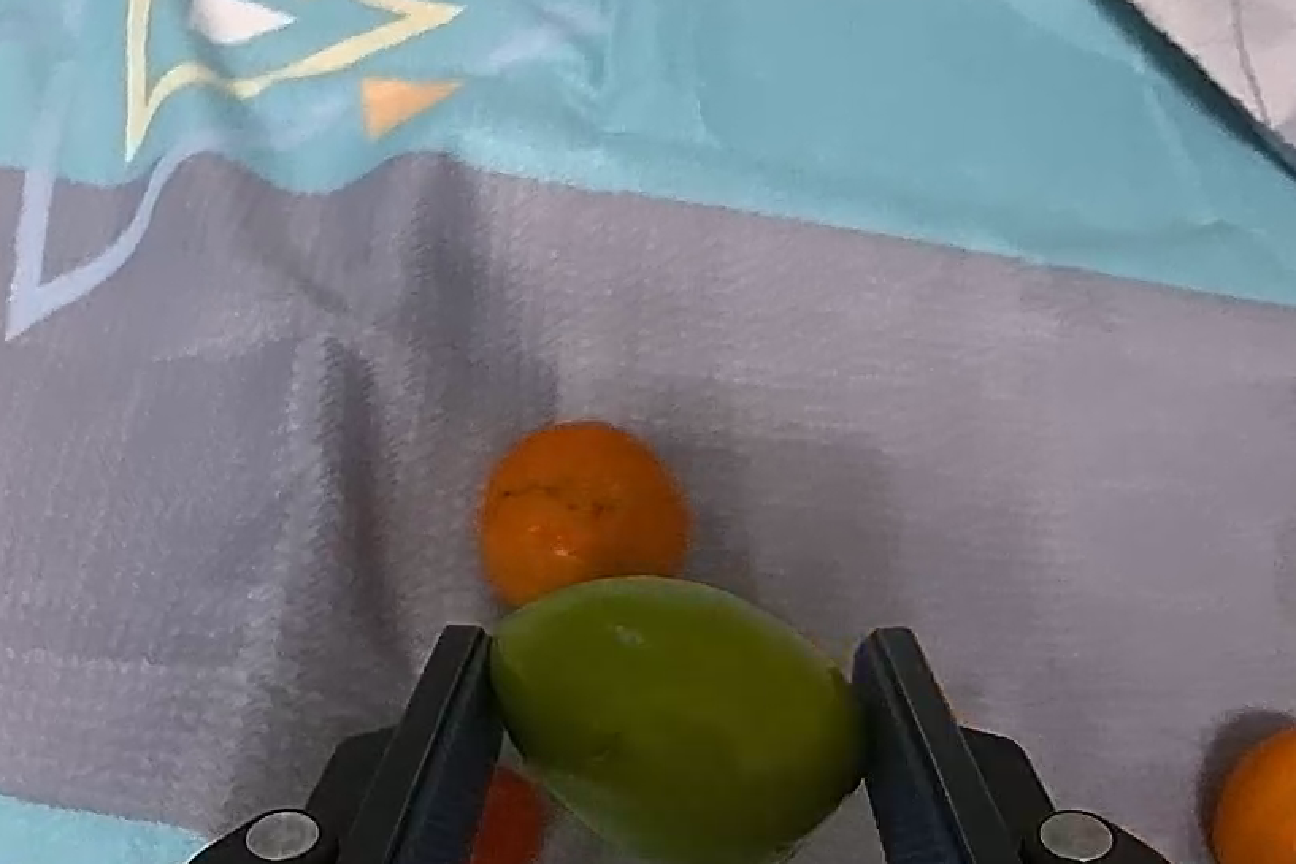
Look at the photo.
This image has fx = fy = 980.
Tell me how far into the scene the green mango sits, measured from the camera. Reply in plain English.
The green mango has a depth from the camera of 0.100 meters.
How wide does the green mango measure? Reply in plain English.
The span of the green mango from edge to edge is 0.041 meters.
